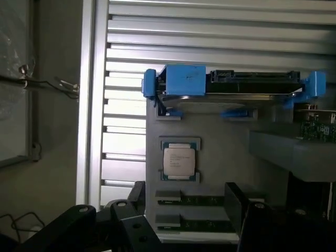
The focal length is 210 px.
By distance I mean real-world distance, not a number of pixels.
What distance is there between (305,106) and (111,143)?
0.256 m

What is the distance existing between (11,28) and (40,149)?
619mm

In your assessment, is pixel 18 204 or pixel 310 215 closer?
pixel 310 215

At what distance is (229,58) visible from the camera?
29.1cm

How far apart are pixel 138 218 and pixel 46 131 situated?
123.5 centimetres

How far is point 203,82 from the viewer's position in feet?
0.441

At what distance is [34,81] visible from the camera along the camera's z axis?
0.491 metres

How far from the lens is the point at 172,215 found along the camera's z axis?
295 millimetres

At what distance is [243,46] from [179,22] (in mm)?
97

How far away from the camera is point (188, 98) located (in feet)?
0.474

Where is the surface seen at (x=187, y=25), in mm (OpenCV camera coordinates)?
(28, -147, 291)

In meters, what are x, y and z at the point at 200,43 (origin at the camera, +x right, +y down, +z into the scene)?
(0.047, -0.121, 0.292)

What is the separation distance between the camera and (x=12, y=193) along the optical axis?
116.6cm

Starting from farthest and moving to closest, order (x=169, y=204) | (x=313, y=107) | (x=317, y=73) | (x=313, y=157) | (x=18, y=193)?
(x=18, y=193) > (x=169, y=204) > (x=313, y=107) > (x=313, y=157) > (x=317, y=73)

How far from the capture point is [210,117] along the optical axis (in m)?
0.289

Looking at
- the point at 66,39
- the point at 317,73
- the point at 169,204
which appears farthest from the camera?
the point at 66,39

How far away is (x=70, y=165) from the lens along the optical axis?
44.68 inches

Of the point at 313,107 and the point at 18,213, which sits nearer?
the point at 313,107

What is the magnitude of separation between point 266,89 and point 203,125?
6.04 inches

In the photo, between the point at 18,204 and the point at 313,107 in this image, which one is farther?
the point at 18,204

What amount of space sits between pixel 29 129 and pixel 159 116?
1075 millimetres

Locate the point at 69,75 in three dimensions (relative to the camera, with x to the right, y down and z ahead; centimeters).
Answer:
(-52.4, -28.3, 109.3)

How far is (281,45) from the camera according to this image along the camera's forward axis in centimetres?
28.7
